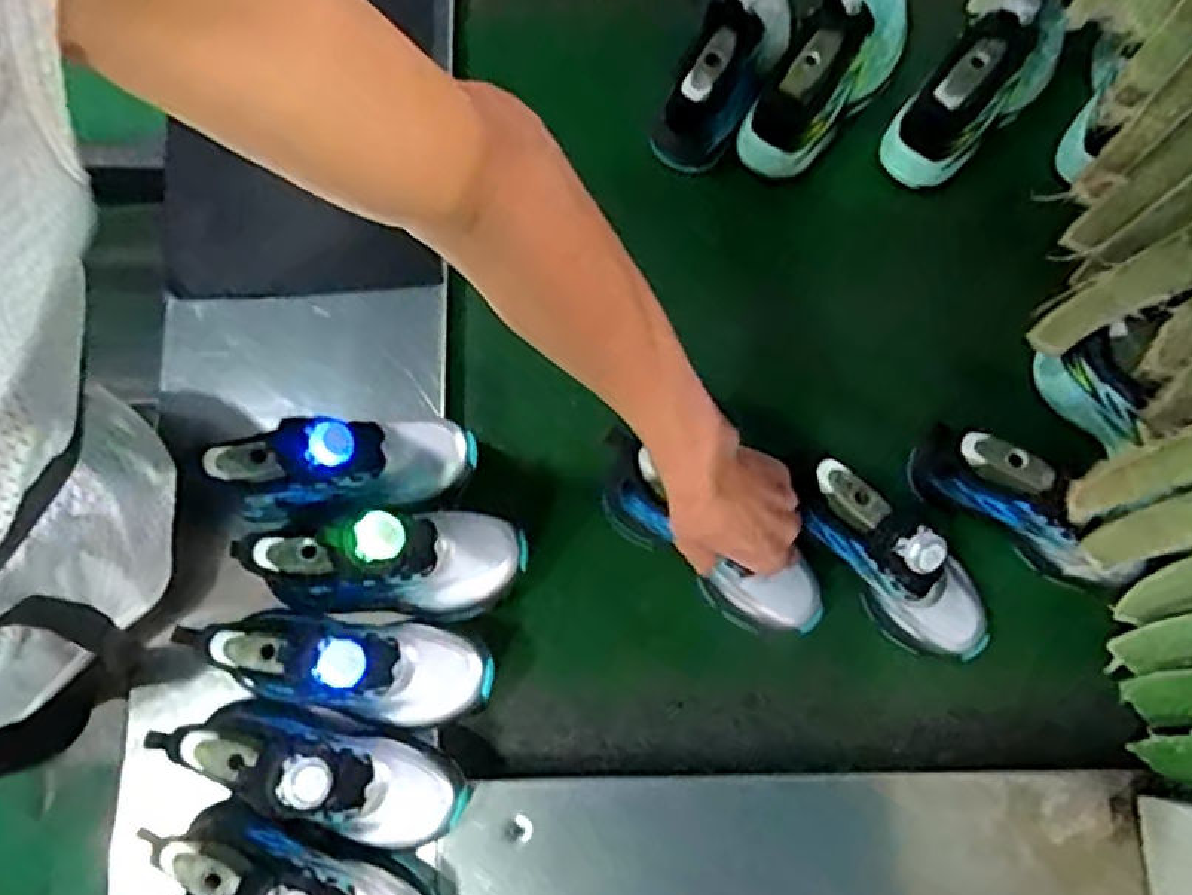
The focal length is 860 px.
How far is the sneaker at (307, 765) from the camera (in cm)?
59.7
